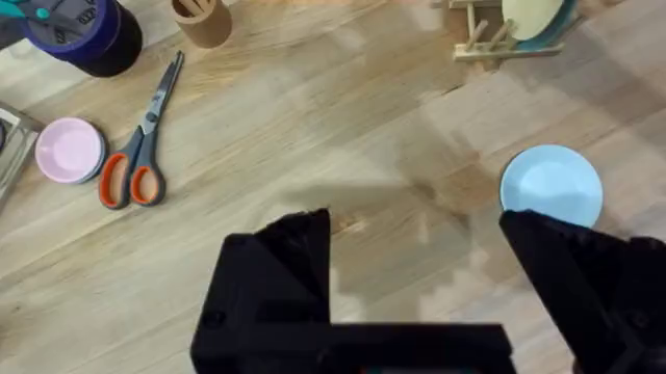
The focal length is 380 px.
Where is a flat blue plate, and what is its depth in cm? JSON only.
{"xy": [551, 187], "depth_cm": 44.0}
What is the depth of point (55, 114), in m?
0.48
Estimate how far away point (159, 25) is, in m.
0.49
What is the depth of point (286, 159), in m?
0.46
